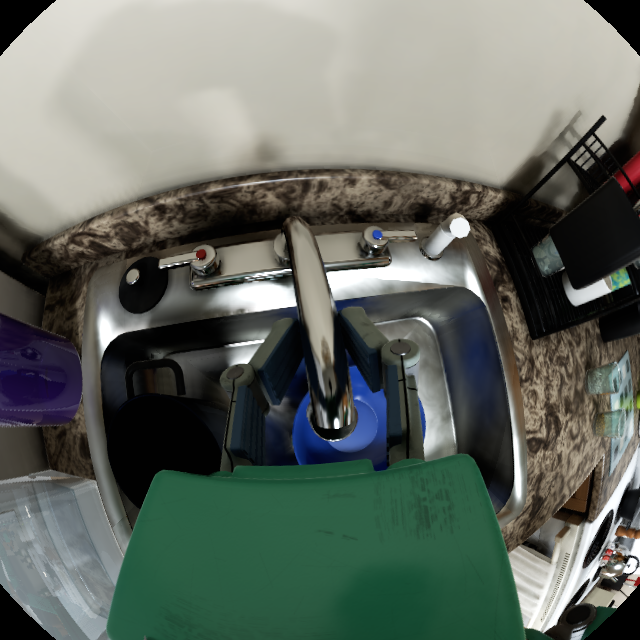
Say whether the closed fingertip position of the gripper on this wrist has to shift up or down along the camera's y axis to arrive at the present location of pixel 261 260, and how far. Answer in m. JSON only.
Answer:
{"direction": "up", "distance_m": 0.078}

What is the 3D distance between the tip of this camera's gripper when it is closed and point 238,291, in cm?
18.7

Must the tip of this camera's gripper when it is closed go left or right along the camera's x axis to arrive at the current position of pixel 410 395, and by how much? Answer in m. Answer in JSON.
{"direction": "right", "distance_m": 0.029}

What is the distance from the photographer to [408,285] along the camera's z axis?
30.8 cm

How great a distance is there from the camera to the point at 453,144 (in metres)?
0.228

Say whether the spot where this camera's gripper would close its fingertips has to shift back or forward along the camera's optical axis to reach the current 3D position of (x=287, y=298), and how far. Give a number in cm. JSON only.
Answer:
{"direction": "forward", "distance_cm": 15.8}

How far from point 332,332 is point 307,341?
0.013m

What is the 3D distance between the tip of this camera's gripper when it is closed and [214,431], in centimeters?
17.3

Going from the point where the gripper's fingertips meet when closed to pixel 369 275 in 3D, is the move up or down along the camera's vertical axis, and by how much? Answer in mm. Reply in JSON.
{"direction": "up", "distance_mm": 66}

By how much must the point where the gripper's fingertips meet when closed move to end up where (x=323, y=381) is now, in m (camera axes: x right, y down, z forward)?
(0.001, 0.016, -0.018)

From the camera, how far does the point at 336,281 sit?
29.7 centimetres

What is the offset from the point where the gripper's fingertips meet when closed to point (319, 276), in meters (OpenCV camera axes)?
(-0.001, -0.035, 0.008)

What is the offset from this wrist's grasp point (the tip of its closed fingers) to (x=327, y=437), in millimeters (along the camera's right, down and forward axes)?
(3, 46, -16)

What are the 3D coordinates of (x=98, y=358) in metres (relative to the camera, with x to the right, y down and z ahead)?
(-0.290, 0.050, 0.234)

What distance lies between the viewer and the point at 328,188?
27.2 centimetres

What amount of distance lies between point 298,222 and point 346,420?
0.139m

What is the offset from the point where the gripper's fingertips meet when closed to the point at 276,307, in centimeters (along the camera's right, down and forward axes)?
(-5.0, -2.5, 15.4)

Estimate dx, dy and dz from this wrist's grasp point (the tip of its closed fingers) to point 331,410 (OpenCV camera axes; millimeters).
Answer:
(4, 29, -21)

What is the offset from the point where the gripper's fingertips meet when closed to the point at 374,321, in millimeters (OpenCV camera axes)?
(99, -8, 325)
